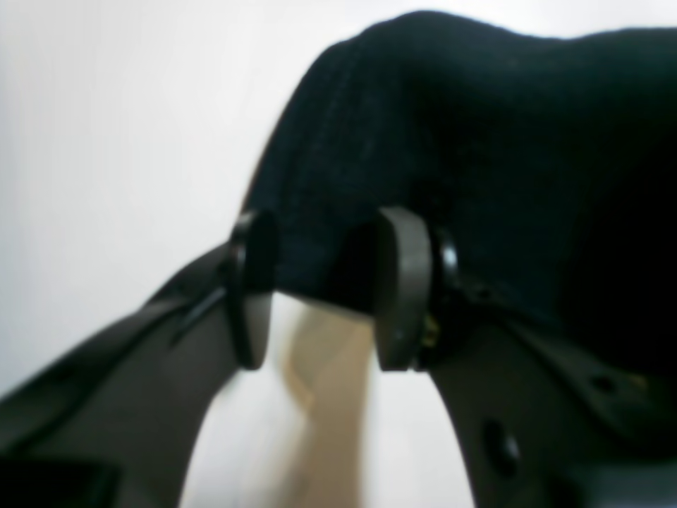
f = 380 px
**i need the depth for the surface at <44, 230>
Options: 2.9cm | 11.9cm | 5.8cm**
11.9cm

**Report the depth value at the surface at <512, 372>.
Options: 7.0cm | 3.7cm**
7.0cm

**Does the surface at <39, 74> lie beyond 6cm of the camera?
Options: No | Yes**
Yes

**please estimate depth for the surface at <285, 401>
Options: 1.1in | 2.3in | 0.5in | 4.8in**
4.8in

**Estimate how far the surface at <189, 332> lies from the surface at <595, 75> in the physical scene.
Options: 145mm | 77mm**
145mm

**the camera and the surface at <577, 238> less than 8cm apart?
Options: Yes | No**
No

